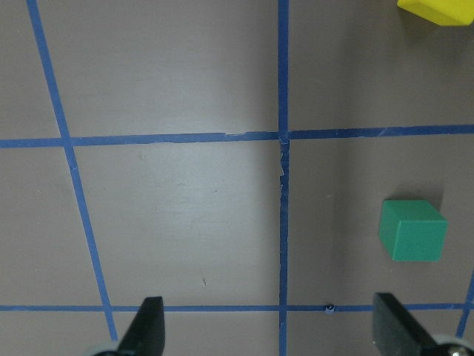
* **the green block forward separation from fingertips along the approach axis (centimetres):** 19
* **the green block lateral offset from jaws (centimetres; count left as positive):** -16
